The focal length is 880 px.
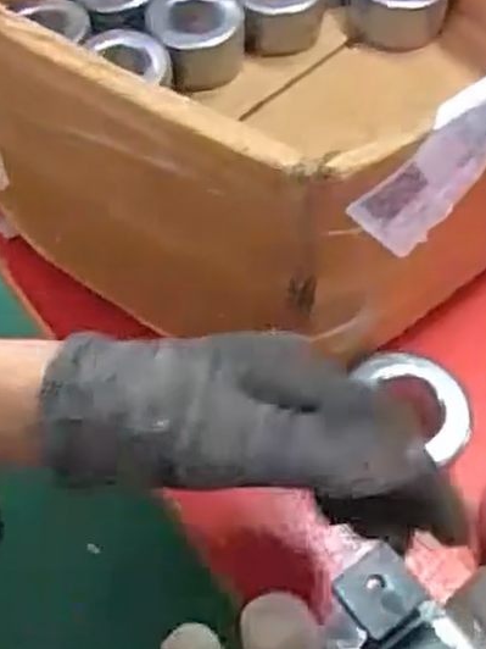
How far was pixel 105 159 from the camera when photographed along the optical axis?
0.369 meters

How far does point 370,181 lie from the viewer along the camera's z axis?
319 mm

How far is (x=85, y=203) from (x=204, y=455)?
170 mm

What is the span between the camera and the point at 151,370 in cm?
29.0

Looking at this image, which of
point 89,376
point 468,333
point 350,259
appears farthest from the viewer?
point 468,333

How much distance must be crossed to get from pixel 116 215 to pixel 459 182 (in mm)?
148

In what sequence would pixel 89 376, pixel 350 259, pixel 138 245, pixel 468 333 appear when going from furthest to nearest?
pixel 468 333 > pixel 138 245 > pixel 350 259 > pixel 89 376

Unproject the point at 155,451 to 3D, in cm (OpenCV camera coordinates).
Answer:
(-2.8, 4.0, 28.0)

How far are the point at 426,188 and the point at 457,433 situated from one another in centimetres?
12.5

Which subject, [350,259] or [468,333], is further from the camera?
[468,333]

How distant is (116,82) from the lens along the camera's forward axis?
0.338 m

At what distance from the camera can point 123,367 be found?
0.292 metres

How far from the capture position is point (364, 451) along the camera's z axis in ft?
0.910

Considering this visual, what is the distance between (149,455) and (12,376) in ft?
0.195

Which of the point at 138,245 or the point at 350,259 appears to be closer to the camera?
the point at 350,259

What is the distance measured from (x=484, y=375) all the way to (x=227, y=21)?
10.54 inches

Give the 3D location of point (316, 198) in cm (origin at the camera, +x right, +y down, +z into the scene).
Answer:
(2.6, -4.6, 32.0)

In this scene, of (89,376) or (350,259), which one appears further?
(350,259)

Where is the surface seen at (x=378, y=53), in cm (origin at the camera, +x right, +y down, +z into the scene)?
(9.1, -18.4, 59.5)

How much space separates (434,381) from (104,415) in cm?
19.1

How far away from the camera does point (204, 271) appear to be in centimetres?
37.8

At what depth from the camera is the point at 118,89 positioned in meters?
0.335

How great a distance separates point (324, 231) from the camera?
33.6cm
